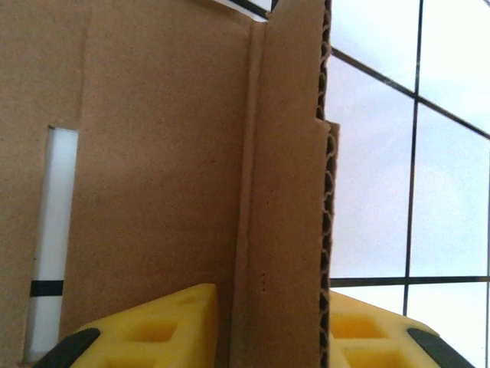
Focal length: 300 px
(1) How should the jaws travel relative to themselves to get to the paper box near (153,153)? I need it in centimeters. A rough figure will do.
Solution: 3 cm to the left; 4 cm up; 2 cm forward
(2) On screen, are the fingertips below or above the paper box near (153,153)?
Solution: below
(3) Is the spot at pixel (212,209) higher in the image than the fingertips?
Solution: yes
